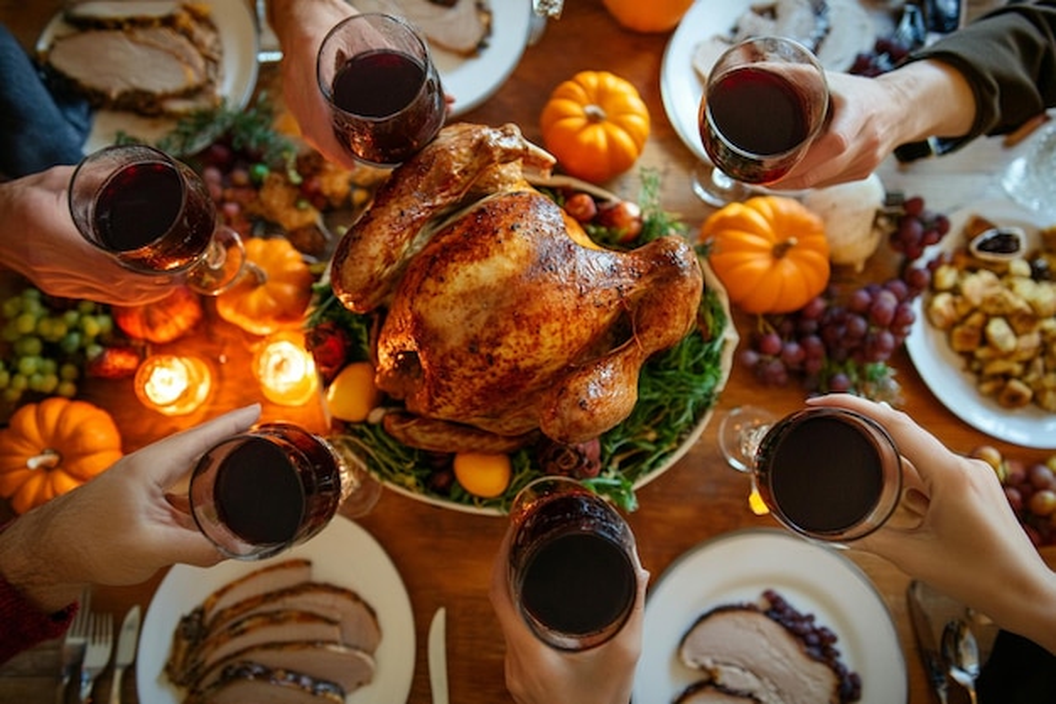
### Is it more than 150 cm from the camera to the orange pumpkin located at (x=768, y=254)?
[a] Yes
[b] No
[b]

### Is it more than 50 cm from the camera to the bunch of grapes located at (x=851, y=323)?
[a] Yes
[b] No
[a]

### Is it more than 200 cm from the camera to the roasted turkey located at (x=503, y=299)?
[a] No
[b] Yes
[a]

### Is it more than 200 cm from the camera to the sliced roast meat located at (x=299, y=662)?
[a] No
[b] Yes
[a]

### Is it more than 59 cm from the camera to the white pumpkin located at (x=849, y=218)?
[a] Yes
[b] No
[a]

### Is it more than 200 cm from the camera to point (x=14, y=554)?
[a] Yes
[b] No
[b]

